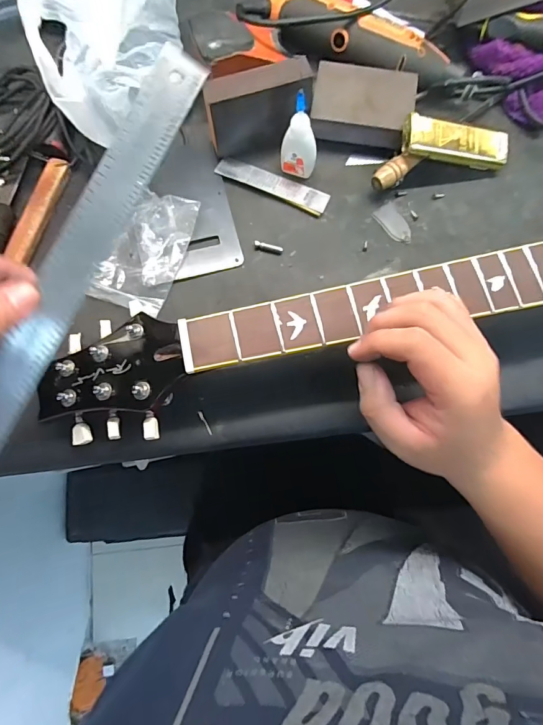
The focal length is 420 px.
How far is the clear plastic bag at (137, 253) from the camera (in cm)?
39.9
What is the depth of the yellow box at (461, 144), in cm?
40.3
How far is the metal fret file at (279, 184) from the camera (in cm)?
42.3
